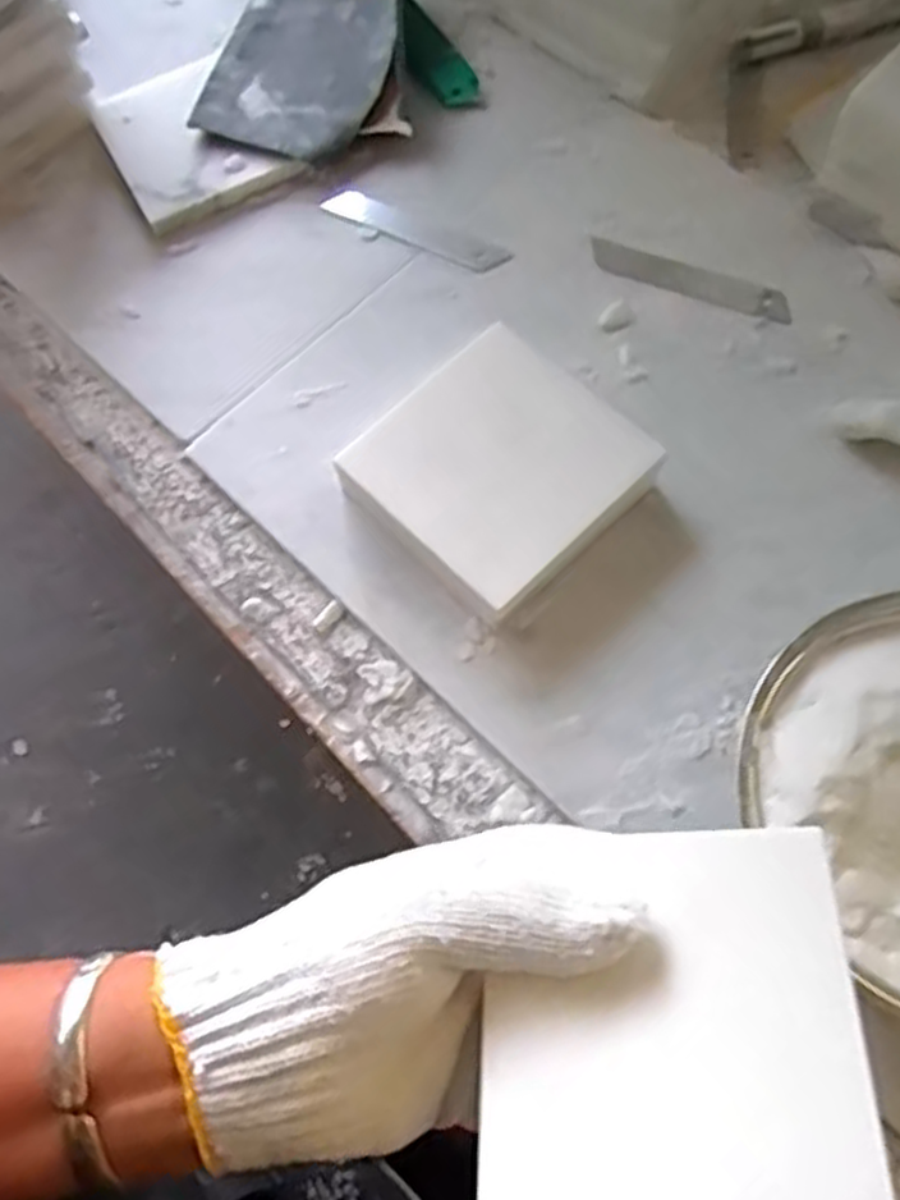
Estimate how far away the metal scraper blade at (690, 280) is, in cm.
45.5
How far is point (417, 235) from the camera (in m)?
0.48
